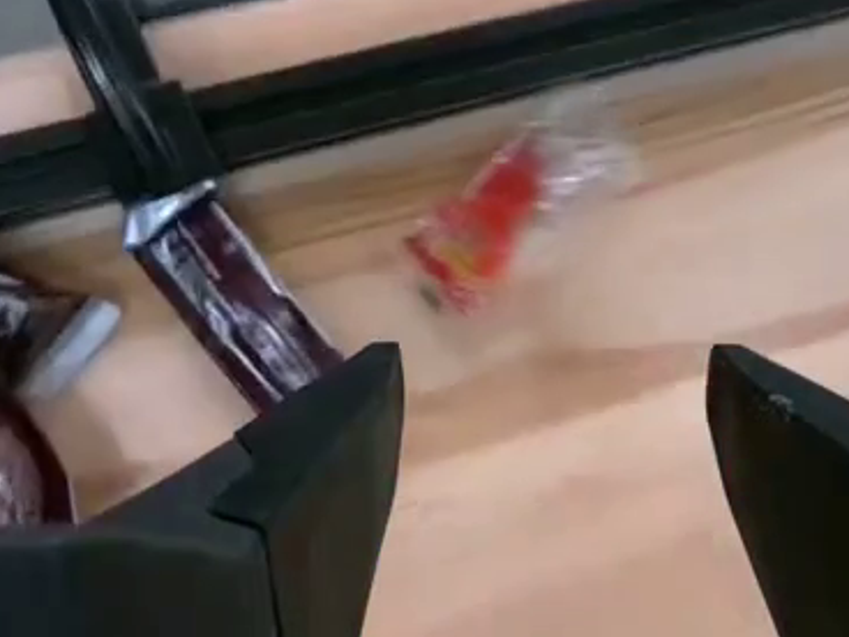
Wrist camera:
How close are the fingertips to the red candy located at <487, 222>, distance-wise? A rough figure will do.
11 cm.

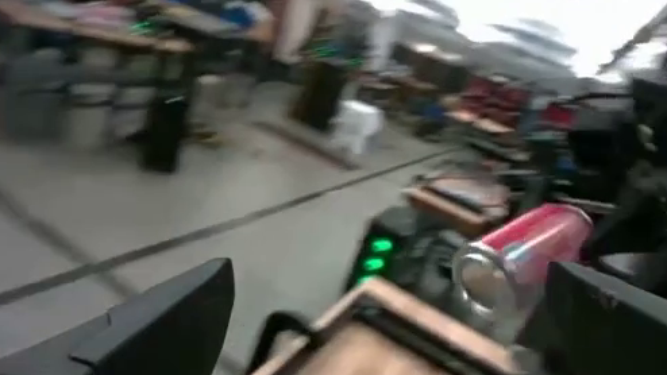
How close are the fingertips to the can located at <524, 248>, distance-wise? A rough figure will do.
22 cm.

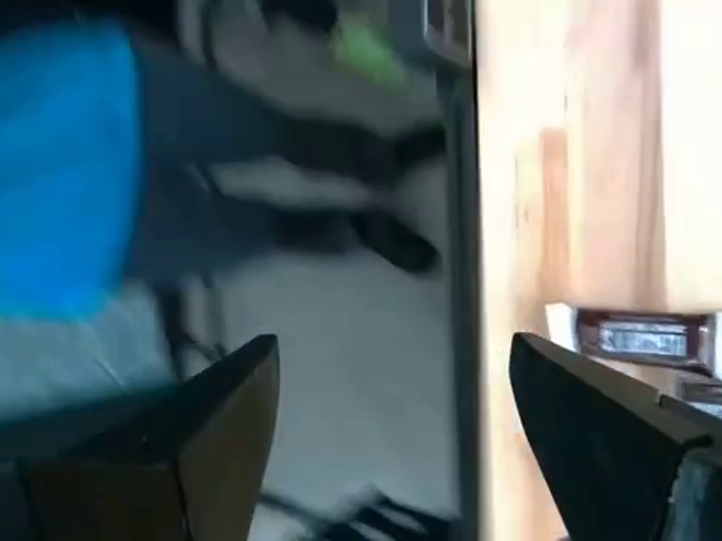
How close are the fingertips to the loose bars located at <647, 337>, distance-wise? A rough figure will do.
17 cm.

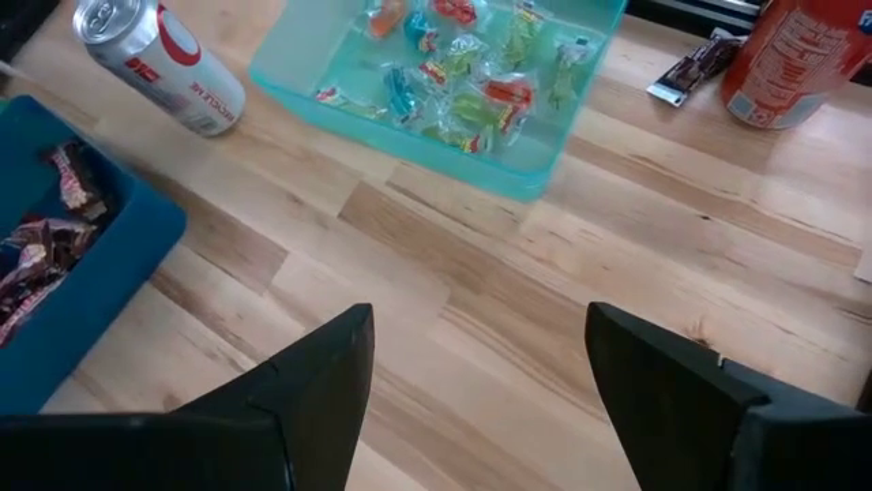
How close are the fingertips to the red can located at <804, 55>, distance-wise? A rough figure will do.
28 cm.

